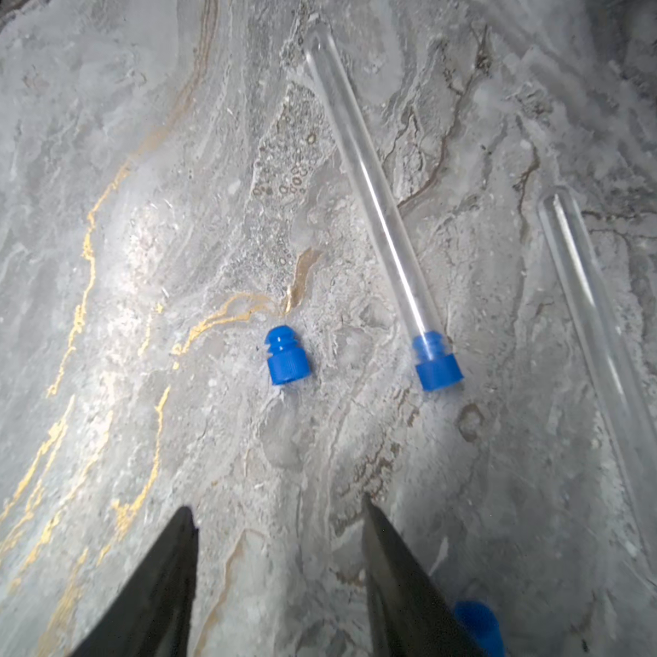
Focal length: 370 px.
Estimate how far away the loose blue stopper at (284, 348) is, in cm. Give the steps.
Physical size: about 2.1 cm
Edges: (279, 326), (293, 381)
Size in pixels = sqrt((293 - 279)^2 + (381 - 326)^2) = 57 px
Depth = focal length * physical size / size in pixels = 370 * 2.1 / 57 = 13.6 cm
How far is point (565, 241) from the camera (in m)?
0.164
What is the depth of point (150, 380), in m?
0.151
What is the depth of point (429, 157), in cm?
16.9
